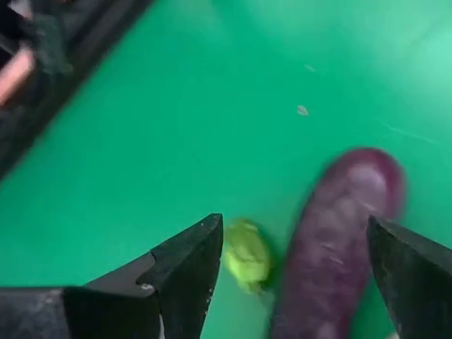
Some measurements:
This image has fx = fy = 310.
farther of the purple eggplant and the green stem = The green stem
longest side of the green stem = 37 mm
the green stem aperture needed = 23 mm
